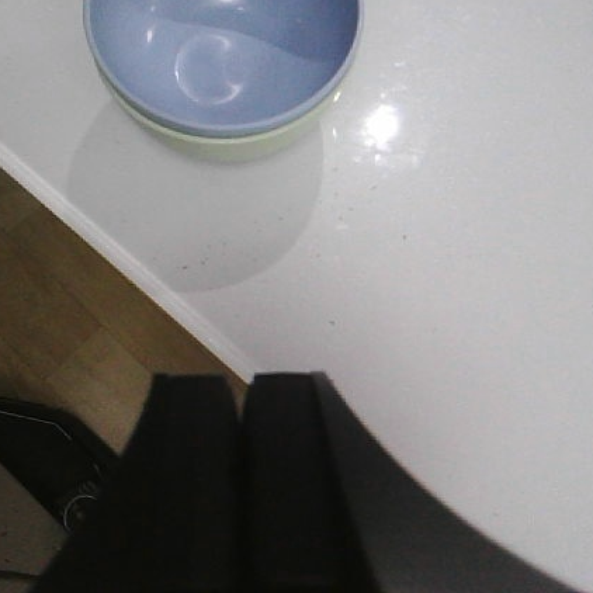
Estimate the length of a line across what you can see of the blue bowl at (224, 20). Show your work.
Actual size ≈ 13.0 cm
Opposite edges: (86, 28), (357, 28)
Size in pixels = 357 − 86 = 271 px
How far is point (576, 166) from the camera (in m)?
0.376
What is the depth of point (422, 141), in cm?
38.5
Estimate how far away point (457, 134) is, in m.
0.386
